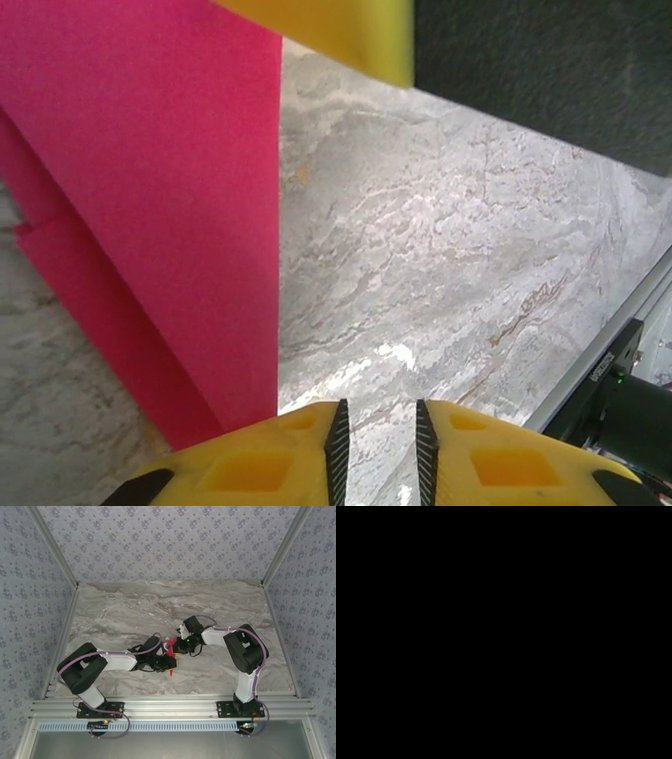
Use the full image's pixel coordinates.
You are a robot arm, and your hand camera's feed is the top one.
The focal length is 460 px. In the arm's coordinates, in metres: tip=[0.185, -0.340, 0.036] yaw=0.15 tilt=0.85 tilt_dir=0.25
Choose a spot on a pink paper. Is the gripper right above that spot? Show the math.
Pink paper: pixel (152, 183)
Going straight down, the gripper lands at: (305, 376)
Gap right in the image: about -0.029 m
Gap up in the image: about 0.052 m
Image right, in the arm's axes = (cos(yaw), sin(yaw)) = (cos(0.15), sin(0.15)) = (0.989, 0.149)
Image up, in the arm's axes = (-sin(yaw), cos(yaw)) = (-0.149, 0.989)
Move = gap right * image right + gap up * image up = -0.029 * (0.989, 0.149) + 0.052 * (-0.149, 0.989) = (-0.036, 0.047) m
New position = tip + move = (0.185, -0.340) + (-0.036, 0.047) = (0.149, -0.293) m
Distance to move = sqrt((-0.036)^2 + 0.047^2) = 0.059 m
Lined up (within 0.02 m)? 0.059 >= 0.02, so no
